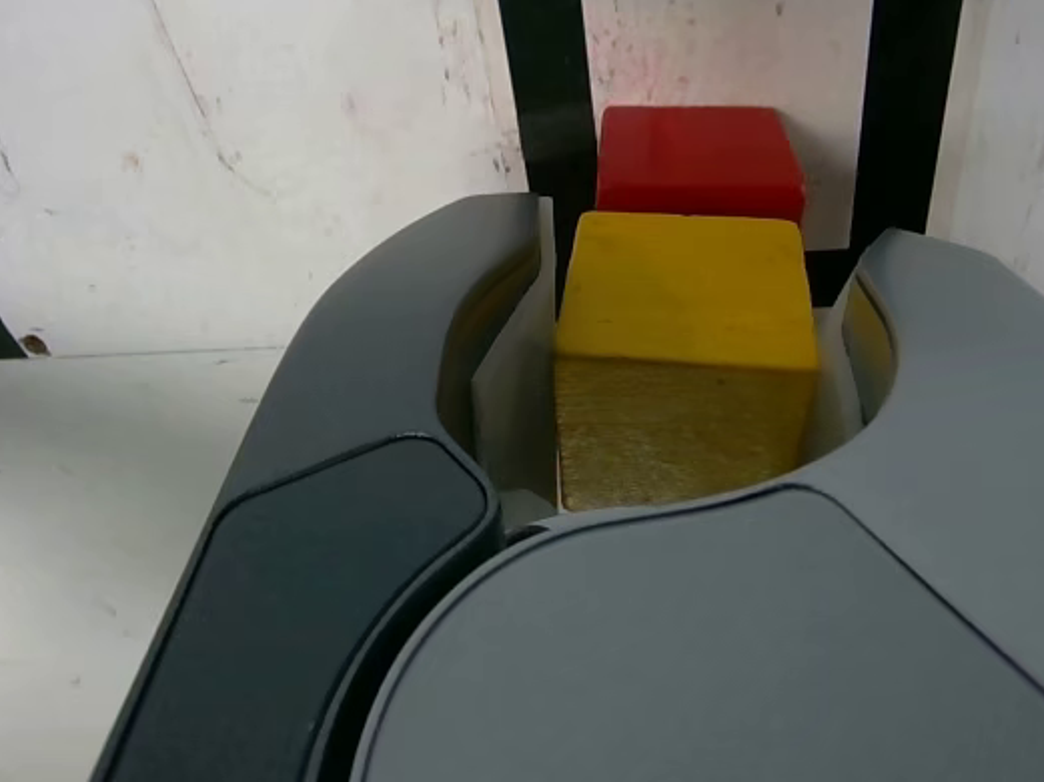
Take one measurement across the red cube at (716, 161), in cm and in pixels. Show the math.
True size ≈ 4.0 cm
Endpoints: (599, 152), (802, 169)
Size in the image = √((802 − 599)² + (169 − 152)²) = 204 px
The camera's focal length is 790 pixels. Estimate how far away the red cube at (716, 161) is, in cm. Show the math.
Depth = focal length × true size / size in the image = 790 × 4.0 / 204 = 15.5 cm
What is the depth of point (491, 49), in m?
0.18
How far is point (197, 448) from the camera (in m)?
0.27
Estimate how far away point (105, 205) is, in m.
0.21
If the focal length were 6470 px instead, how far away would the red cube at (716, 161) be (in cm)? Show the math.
Depth = focal length × true size / size in the image = 6470 × 4.0 / 204 = 126.9 cm
